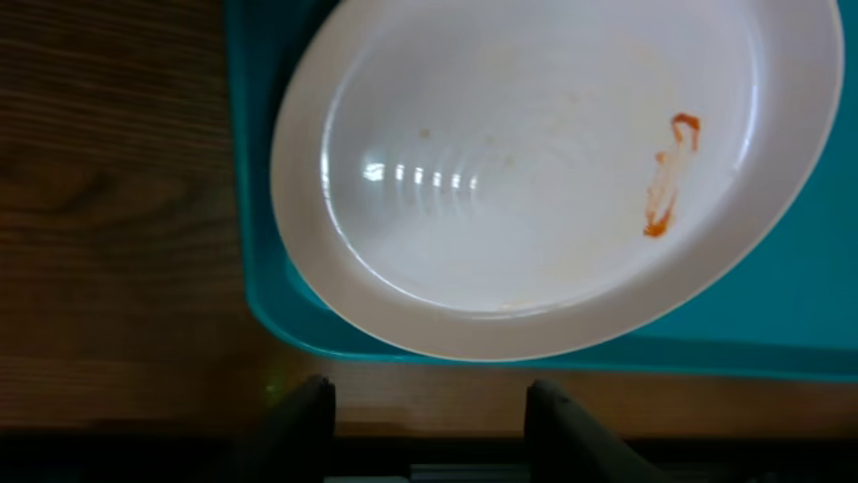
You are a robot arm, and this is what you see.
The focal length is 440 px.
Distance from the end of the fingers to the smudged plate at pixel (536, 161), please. roughly 10.1 centimetres
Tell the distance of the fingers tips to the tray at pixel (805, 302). roughly 26.1 centimetres
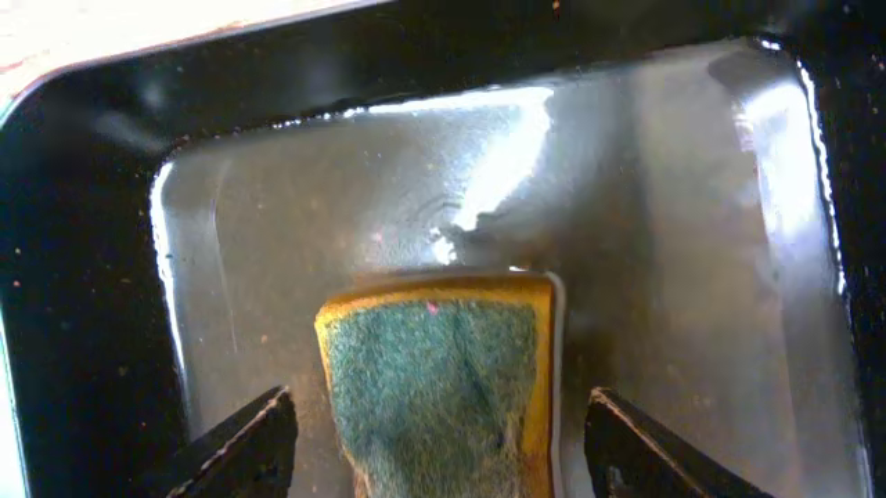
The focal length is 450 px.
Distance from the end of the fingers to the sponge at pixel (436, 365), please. roughly 1.4 centimetres
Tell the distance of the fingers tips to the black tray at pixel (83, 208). roughly 9.7 centimetres
